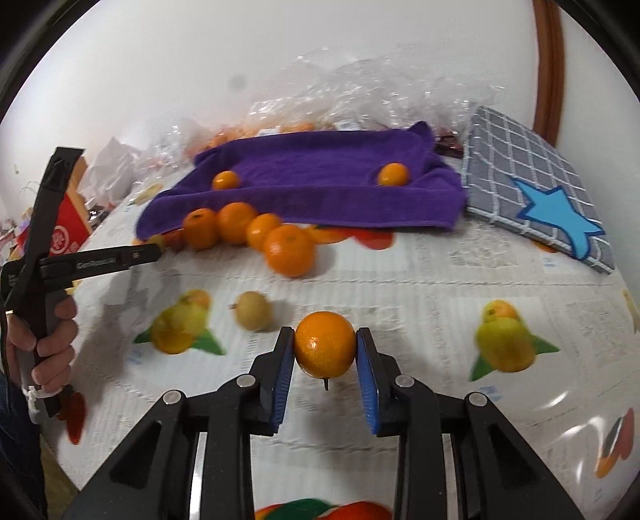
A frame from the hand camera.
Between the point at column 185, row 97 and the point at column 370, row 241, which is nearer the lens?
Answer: the point at column 370, row 241
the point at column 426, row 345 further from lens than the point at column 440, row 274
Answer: no
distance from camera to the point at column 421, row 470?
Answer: 41 mm
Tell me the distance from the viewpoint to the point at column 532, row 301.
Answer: 152 mm
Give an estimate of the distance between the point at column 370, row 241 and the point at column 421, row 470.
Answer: 187 mm
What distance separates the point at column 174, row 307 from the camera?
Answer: 179 mm
